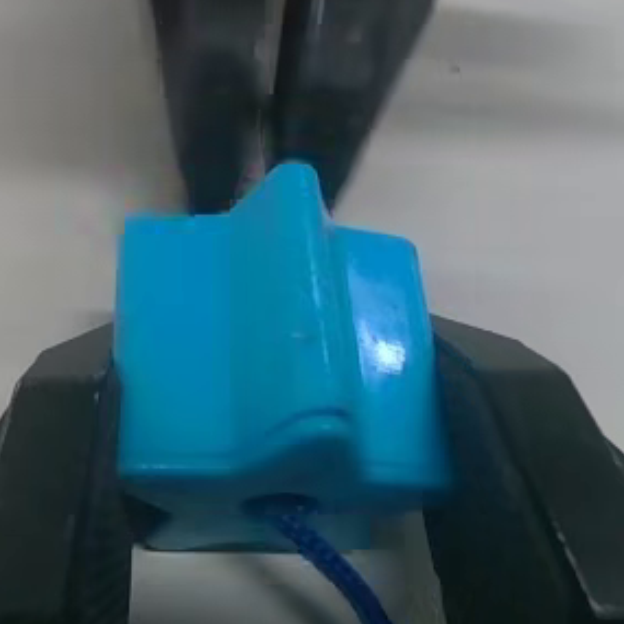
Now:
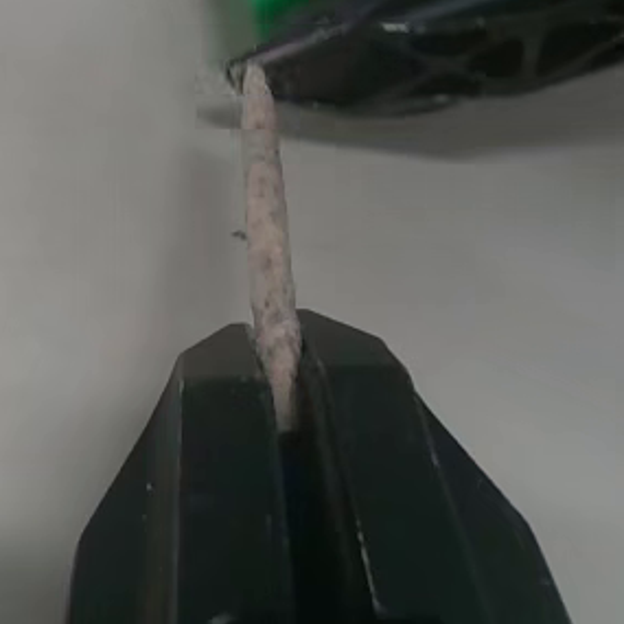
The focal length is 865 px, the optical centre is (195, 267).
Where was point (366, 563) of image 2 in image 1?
on the gripper
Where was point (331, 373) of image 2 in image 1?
on the gripper
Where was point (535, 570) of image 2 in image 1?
on the gripper
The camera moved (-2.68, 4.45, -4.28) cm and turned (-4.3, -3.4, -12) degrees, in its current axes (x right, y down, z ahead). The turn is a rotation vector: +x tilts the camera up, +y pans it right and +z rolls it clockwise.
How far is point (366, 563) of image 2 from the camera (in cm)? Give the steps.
In image 1: it moves with the camera, so can't triangulate
Depth ~ 5.9 cm
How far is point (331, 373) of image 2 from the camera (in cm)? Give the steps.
In image 1: it moves with the camera, so can't triangulate
Depth ~ 7.3 cm
